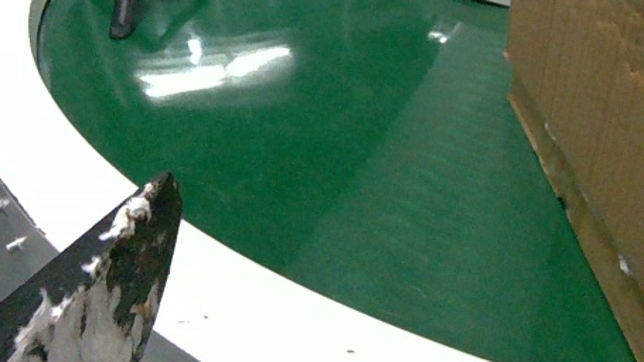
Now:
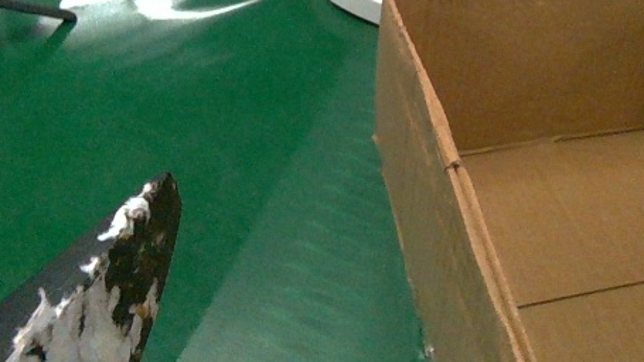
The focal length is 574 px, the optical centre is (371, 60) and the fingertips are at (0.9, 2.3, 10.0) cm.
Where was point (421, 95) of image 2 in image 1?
out of view
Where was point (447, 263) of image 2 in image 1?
[613, 53]
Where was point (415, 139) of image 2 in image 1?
out of view
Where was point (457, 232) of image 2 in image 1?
[629, 4]
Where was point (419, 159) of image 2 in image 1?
out of view
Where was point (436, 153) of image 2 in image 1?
out of view
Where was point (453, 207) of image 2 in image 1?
out of view
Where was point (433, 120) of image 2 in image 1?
out of view
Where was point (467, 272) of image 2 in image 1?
out of view
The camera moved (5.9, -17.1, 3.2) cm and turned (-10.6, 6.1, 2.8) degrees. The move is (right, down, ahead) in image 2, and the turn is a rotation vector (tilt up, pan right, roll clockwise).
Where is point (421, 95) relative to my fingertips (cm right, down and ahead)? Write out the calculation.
In image 1: out of view, so can't triangulate
Depth: about 32.0 cm
Right of the camera = (x - centre x) * depth / focal length = (421 - 371) * 32.0 / 574 = 2.8 cm
Down from the camera = (y - centre y) * depth / focal length = (95 - 60) * 32.0 / 574 = 2.0 cm
From the fingertips = (right, down, depth) - fingertips = (2.8, 2.0, 32.0) - (0.9, 2.3, 10.0) = (1.9, -0.3, 22.0) cm
Between the fingers? no
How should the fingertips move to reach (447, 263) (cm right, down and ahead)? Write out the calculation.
In image 1: (613, 53)
Lens distortion: small
Without the rotation = (613, 53) rotated by (10.6, -6.1, -2.8) degrees = (545, -63)
Parallax in y = -63 - 263 = -326 px
Pixels from centre = -63 - 60 = -123 px
Depth = (focal length * move down - pixels from centre * move ahead) / parallax = (574 * (-17.1) - (-123) * 3.2) / (-326) = (-9815.4 - (-393.6)) / (-326) = -9421.8 / (-326) = 28.9 cm
Right of the camera = (x - centre x) * depth / focal length = (447 - 371) * 28.9 / 574 = 3.8 cm
Down from the camera = (y - centre y) * depth / focal length = (263 - 60) * 28.9 / 574 = 10.2 cm
From the fingertips = (right, down, depth) - fingertips = (3.8, 10.2, 28.9) - (0.9, 2.3, 10.0) = (2.9, 7.9, 18.9) cm
Between the fingers? no
